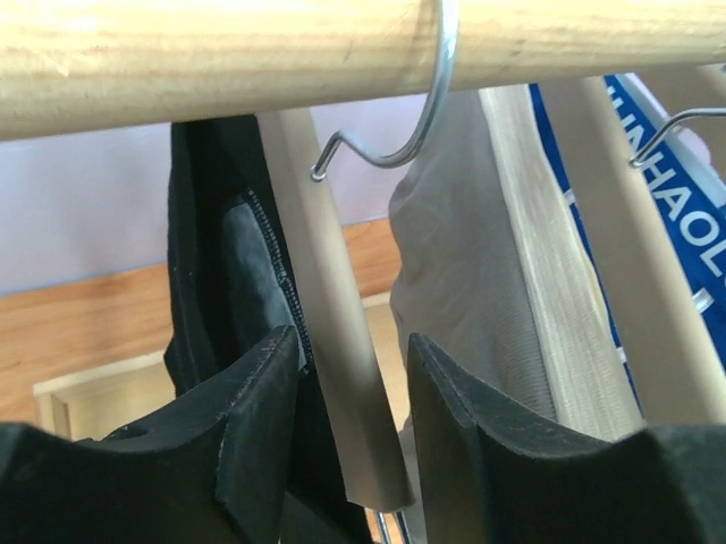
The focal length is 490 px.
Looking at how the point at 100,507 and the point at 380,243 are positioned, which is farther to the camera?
the point at 380,243

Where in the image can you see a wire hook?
(433, 102)

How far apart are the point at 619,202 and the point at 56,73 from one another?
6.96 inches

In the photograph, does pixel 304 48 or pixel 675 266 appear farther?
pixel 675 266

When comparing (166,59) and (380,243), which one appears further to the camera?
(380,243)

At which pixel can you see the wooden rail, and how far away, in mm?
(200,56), 66 mm

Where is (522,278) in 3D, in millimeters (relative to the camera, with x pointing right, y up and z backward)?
(73, -3, -229)

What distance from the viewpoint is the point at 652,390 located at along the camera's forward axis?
0.536 ft

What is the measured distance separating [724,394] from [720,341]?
0.13m

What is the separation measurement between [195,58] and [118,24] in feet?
0.03

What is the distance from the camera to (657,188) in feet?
0.95

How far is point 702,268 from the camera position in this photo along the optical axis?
26.9 cm

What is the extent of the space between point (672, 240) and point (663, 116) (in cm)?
7.1

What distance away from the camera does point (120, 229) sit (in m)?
0.56

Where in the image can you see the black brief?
(211,227)

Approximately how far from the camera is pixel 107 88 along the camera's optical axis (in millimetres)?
64

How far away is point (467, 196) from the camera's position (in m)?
0.26

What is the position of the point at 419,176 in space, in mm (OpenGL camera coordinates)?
(32, 56, -288)

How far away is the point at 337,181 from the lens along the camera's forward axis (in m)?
0.65

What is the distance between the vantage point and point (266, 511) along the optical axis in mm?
97
